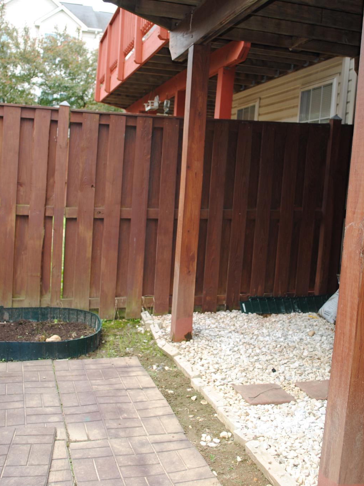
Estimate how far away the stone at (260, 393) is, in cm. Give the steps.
Endpoints: (233, 386), (294, 399)
Actual span: about 37.9 cm
Apparent span = sqrt((294 - 233)^2 + (399 - 386)^2) = 62 px
Focal length: about 550 px
Depth = focal length * actual span / apparent span = 550 * 37.9 / 62 = 336.2 cm
